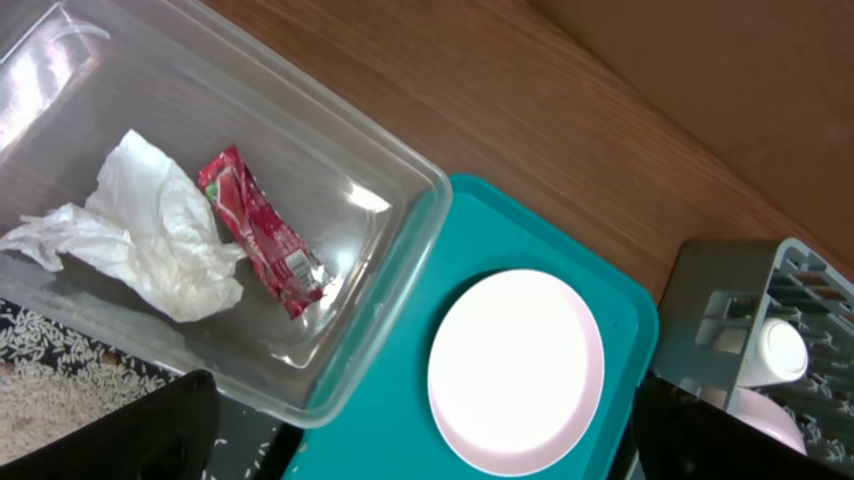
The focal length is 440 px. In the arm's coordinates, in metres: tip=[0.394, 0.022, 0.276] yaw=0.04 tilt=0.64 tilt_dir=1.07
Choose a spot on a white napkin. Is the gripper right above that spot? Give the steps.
White napkin: pixel (140, 232)
Spot straight below the gripper: (305, 308)
Offset right in the picture ≈ -0.111 m
Offset up in the picture ≈ 0.053 m
Picture right, in the arm's axes = (cos(yaw), sin(yaw)) = (cos(0.04), sin(0.04)) = (0.999, 0.040)
Picture up, in the arm's axes = (-sin(yaw), cos(yaw)) = (-0.040, 0.999)
Move = offset right * picture right + offset up * picture up = -0.111 * (0.999, 0.040) + 0.053 * (-0.040, 0.999) = (-0.113, 0.049) m
Goal = tip + move = (0.394, 0.022) + (-0.113, 0.049) = (0.281, 0.071) m
Distance to move = sqrt((-0.113)^2 + 0.049^2) = 0.123 m
Lined up (within 0.02 m)? 0.123 >= 0.02, so no
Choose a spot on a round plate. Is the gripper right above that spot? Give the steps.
Round plate: pixel (517, 355)
Spot straight below the gripper: (305, 308)
Offset right in the picture ≈ 0.197 m
Offset up in the picture ≈ -0.048 m
Picture right, in the arm's axes = (cos(yaw), sin(yaw)) = (cos(0.04), sin(0.04)) = (0.999, 0.040)
Picture up, in the arm's axes = (-sin(yaw), cos(yaw)) = (-0.040, 0.999)
Move = offset right * picture right + offset up * picture up = 0.197 * (0.999, 0.040) + (-0.048) * (-0.040, 0.999) = (0.199, -0.040) m
Goal = tip + move = (0.394, 0.022) + (0.199, -0.040) = (0.593, -0.018) m
Distance to move = sqrt(0.199^2 + (-0.040)^2) = 0.203 m
Lined up (within 0.02 m)? 0.203 >= 0.02, so no
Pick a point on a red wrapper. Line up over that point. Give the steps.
Red wrapper: pixel (288, 268)
Spot straight below the gripper: (305, 308)
Offset right in the picture ≈ -0.016 m
Offset up in the picture ≈ 0.032 m
Picture right, in the arm's axes = (cos(yaw), sin(yaw)) = (cos(0.04), sin(0.04)) = (0.999, 0.040)
Picture up, in the arm's axes = (-sin(yaw), cos(yaw)) = (-0.040, 0.999)
Move = offset right * picture right + offset up * picture up = -0.016 * (0.999, 0.040) + 0.032 * (-0.040, 0.999) = (-0.017, 0.031) m
Goal = tip + move = (0.394, 0.022) + (-0.017, 0.031) = (0.377, 0.053) m
Distance to move = sqrt((-0.017)^2 + 0.031^2) = 0.035 m
Lined up already (within 0.02 m)? 0.035 >= 0.02, so no
